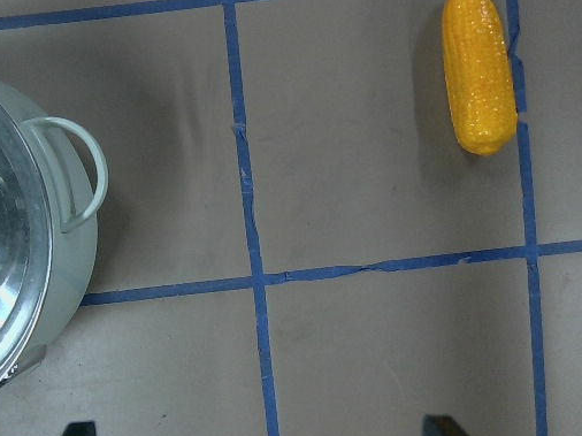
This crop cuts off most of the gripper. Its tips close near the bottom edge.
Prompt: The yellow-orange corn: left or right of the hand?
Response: right

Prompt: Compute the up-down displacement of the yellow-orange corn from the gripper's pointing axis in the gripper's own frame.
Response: up by 17.4 centimeters

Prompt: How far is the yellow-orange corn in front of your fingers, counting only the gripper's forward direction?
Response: approx. 27.0 centimeters

